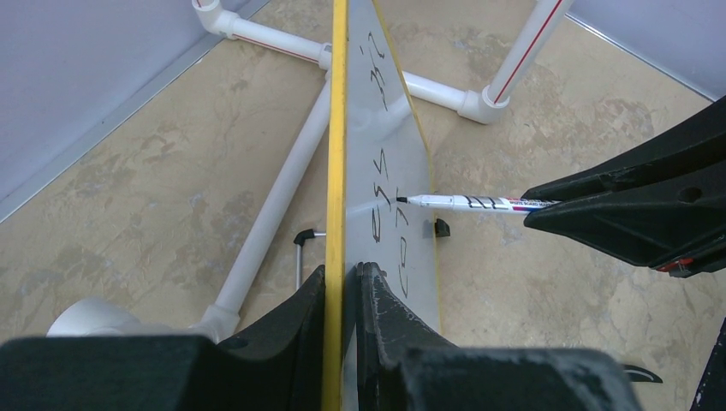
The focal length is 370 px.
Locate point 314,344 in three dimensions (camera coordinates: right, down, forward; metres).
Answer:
(-0.010, 0.026, 0.070)

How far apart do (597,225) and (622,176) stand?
0.03m

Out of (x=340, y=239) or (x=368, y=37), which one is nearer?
(x=340, y=239)

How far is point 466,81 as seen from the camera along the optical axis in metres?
0.50

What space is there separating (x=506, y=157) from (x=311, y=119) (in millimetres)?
247

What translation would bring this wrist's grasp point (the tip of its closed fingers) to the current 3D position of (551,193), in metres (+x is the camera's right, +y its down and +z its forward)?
(0.130, -0.034, 0.096)

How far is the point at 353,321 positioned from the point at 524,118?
0.47 metres

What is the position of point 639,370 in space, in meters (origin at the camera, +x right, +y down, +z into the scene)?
(0.284, 0.170, 0.381)

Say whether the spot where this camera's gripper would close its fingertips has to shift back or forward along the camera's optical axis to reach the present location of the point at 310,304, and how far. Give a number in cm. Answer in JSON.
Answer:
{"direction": "back", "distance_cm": 5.1}

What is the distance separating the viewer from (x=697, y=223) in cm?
18.6

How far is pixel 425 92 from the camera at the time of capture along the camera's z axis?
462 mm

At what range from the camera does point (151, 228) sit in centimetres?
40.8

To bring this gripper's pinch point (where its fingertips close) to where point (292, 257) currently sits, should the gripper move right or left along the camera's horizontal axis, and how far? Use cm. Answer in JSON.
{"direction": "left", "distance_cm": 7.6}

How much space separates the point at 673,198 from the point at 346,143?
0.563 feet

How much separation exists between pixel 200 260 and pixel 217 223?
0.04 meters

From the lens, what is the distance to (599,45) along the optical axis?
0.53 m

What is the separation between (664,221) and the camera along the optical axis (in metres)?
0.20

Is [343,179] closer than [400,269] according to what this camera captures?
Yes

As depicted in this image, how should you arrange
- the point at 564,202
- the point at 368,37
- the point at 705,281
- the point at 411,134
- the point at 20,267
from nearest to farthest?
the point at 368,37, the point at 564,202, the point at 411,134, the point at 20,267, the point at 705,281

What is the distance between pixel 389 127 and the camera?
23.5 cm

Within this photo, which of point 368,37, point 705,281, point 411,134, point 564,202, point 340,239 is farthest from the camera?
point 705,281

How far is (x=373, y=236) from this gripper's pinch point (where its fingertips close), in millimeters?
28

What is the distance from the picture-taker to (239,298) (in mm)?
372

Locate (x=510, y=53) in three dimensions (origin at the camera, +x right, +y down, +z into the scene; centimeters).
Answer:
(14.3, -15.6, 36.7)

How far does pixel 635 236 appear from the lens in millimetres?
214

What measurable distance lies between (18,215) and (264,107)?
298mm

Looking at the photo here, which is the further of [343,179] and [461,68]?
[461,68]
